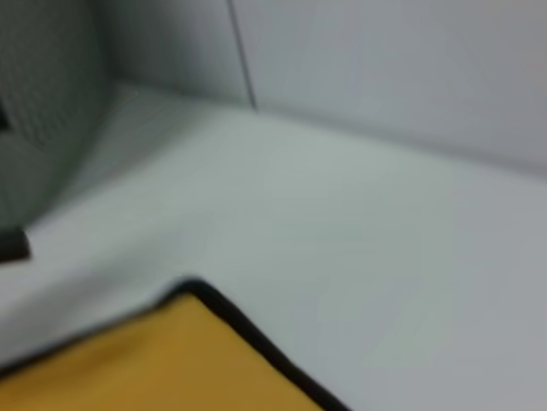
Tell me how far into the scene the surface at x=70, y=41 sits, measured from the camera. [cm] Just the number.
57.2
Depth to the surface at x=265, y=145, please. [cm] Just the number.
56.0
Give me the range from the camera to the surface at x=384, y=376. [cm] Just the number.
35.0
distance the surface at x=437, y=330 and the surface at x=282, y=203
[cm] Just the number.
14.8
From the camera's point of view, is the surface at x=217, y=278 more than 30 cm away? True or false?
True
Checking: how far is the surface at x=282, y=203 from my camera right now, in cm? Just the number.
49.1
